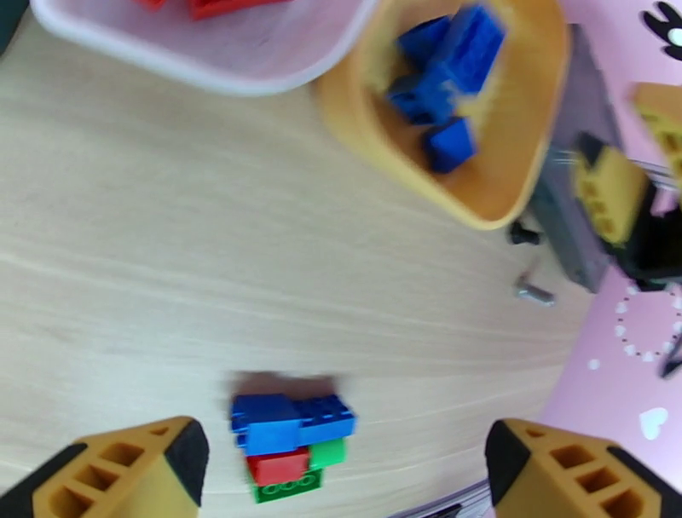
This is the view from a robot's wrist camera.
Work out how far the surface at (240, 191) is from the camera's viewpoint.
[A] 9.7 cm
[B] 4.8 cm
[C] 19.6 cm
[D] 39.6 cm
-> [C]
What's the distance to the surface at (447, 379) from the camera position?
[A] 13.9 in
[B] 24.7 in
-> [A]
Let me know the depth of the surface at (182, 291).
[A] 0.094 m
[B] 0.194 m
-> [B]
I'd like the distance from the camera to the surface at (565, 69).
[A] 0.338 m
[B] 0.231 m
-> [B]
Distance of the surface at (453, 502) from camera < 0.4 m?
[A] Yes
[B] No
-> [B]
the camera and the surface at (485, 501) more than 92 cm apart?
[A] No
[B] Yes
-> [A]
